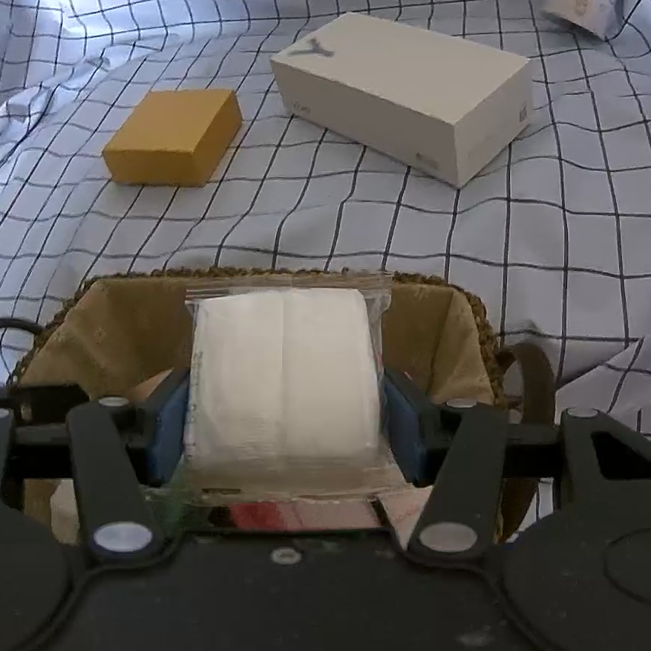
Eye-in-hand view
Q1. If someone subtracted the length of the white soft packet @ (285,409) from the length of the white box @ (438,101) and got a negative number, did they make an error?
A1. yes

Q2. If you counted objects on each side of the photo's vertical midline, which side's count, left or right, would leave out the white box @ (438,101)?
A2. left

Q3. When grasped by the same hand, would the white box @ (438,101) stick out less far from the fingers than the white soft packet @ (285,409)?
A3. no

